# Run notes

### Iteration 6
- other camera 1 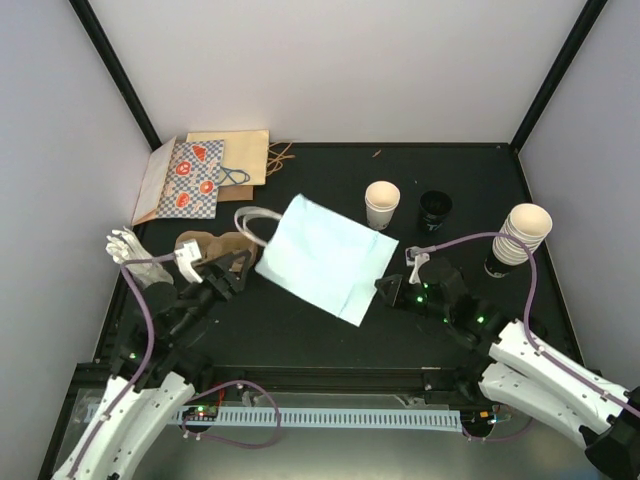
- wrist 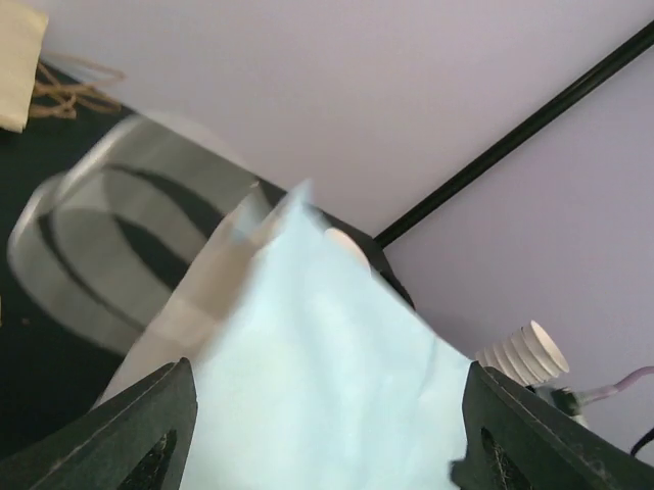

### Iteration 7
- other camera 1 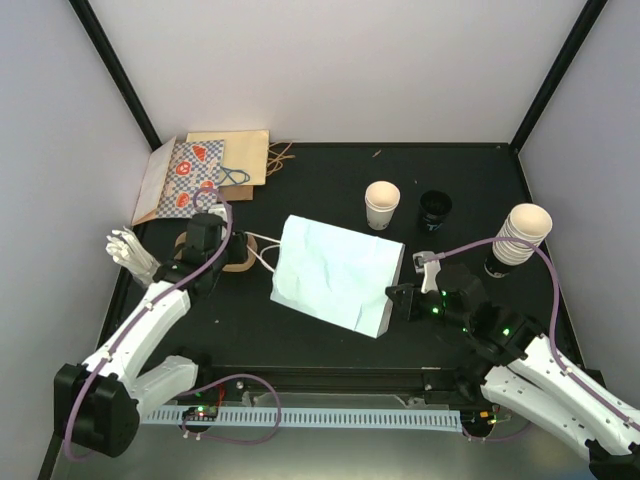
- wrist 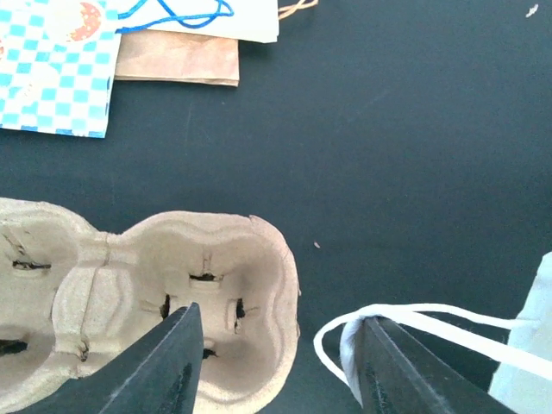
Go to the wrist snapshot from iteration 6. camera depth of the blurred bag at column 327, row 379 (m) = 0.262
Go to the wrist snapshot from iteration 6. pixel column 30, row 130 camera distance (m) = 0.423
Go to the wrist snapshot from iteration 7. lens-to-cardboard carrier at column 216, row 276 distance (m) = 0.222
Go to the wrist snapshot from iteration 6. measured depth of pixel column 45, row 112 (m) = 0.439
